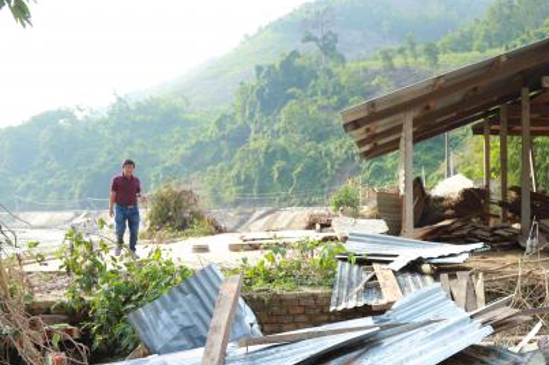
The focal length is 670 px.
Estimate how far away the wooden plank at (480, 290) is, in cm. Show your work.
Opposite edges: (478, 273), (481, 308)
True size ≈ 37.3 cm
Size in the image = √((481 − 478)² + (308 − 273)²) = 35 px
Distance from the camera = focal length × true size ÷ size in the image = 670 × 37.3 ÷ 35 = 714.0 cm
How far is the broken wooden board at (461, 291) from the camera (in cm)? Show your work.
Opposite edges: (461, 271), (467, 311)
True size ≈ 40.8 cm
Size in the image = √((467 − 461)² + (311 − 271)²) = 40 px
Distance from the camera = focal length × true size ÷ size in the image = 670 × 40.8 ÷ 40 = 683.4 cm
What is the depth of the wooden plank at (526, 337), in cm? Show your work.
Opposite edges: (543, 321), (515, 351)
True size ≈ 35.2 cm
Size in the image = √((543 − 515)² + (351 − 321)²) = 41 px
Distance from the camera = focal length × true size ÷ size in the image = 670 × 35.2 ÷ 41 = 575.2 cm
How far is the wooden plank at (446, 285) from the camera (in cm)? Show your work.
Opposite edges: (445, 272), (451, 298)
True size ≈ 28.0 cm
Size in the image = √((451 − 445)² + (298 − 272)²) = 27 px
Distance from the camera = focal length × true size ÷ size in the image = 670 × 28.0 ÷ 27 = 694.8 cm
